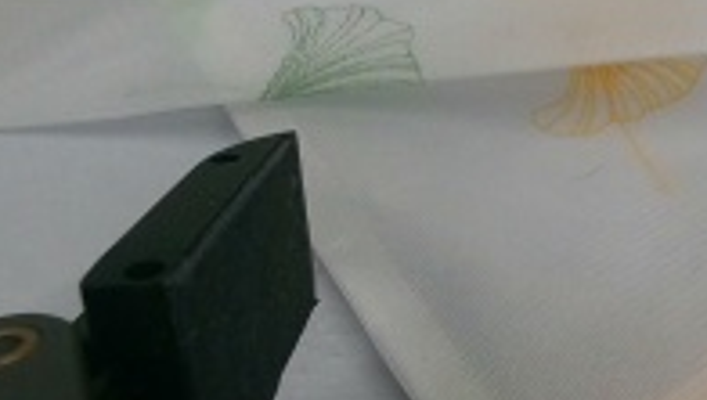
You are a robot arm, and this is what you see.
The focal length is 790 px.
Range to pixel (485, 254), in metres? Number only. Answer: 0.137
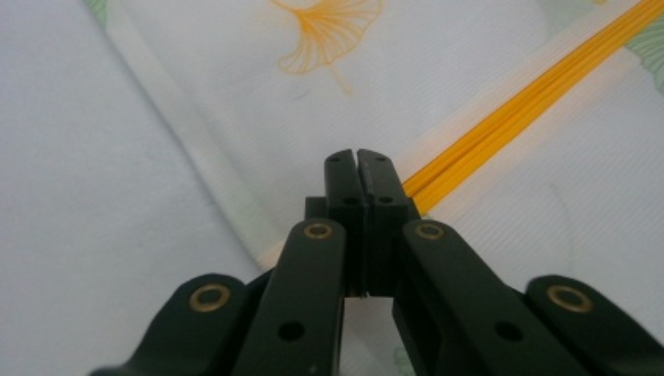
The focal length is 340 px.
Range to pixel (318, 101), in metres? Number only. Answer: 0.126
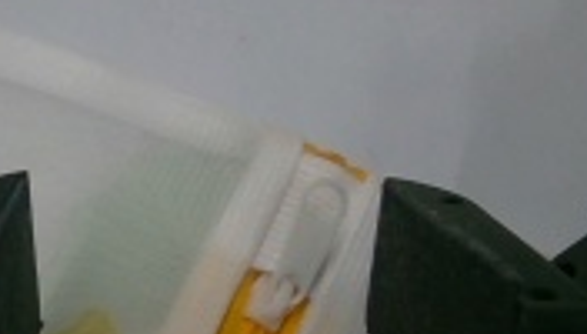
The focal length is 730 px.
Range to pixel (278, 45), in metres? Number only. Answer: 0.159
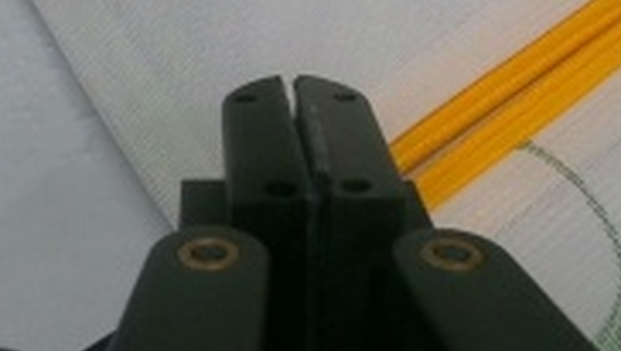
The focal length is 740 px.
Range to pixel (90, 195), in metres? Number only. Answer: 0.117
